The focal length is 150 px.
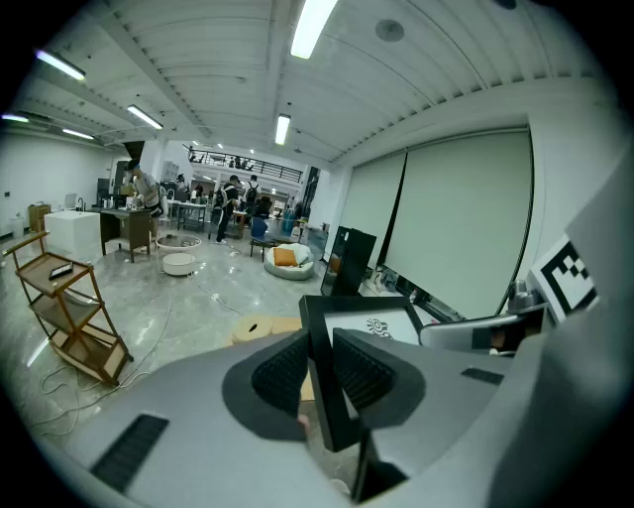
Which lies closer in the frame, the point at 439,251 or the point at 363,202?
the point at 439,251

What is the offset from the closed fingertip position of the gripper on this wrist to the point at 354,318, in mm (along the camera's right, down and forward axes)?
(27, 7, 25)

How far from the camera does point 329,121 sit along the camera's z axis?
216.5 centimetres

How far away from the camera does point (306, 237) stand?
375.0 cm

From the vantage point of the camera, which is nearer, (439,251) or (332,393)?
(332,393)

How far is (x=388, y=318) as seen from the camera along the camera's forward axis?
15.3cm

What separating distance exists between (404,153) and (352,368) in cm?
287.0

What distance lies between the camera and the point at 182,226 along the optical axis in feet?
11.271

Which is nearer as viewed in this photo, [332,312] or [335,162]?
[332,312]

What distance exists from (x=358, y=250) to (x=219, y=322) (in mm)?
1648

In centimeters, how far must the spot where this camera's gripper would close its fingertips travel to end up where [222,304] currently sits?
169.9

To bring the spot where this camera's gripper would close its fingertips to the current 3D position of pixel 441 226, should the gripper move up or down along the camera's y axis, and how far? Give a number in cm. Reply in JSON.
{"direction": "up", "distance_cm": 38.7}

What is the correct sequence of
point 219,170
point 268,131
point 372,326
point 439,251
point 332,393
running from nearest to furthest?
1. point 332,393
2. point 372,326
3. point 439,251
4. point 268,131
5. point 219,170

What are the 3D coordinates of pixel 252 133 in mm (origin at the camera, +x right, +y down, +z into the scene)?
(-1585, -2959, 2850)

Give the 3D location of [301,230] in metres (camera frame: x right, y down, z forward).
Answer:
(-0.510, -0.795, 4.664)

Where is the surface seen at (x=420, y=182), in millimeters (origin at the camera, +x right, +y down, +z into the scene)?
(1406, -1012, 1694)

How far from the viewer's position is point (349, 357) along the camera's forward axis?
0.284 feet

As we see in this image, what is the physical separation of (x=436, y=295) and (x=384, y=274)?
65.0 centimetres

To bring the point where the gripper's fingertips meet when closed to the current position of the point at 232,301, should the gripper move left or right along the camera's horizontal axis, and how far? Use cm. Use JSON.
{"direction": "left", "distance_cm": 95.0}

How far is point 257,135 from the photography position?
9.594ft

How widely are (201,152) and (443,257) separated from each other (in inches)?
329.80

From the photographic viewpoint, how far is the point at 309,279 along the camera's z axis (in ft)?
8.421

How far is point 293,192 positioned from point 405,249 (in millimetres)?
6158

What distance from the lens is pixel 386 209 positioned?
2.243 m

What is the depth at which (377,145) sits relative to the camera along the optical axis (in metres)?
2.196

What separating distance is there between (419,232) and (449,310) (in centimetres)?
100.1

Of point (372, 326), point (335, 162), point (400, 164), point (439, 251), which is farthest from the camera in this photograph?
point (335, 162)
